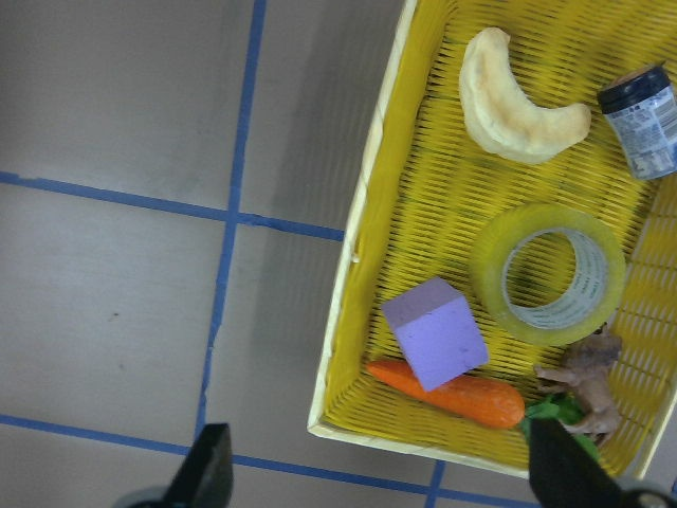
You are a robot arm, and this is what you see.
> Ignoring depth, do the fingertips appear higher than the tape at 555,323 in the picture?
No.
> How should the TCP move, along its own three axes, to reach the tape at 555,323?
Right 16.0cm, down 2.1cm, forward 23.6cm.
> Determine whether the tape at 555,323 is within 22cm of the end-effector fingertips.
No.
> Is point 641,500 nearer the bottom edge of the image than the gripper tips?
Yes.
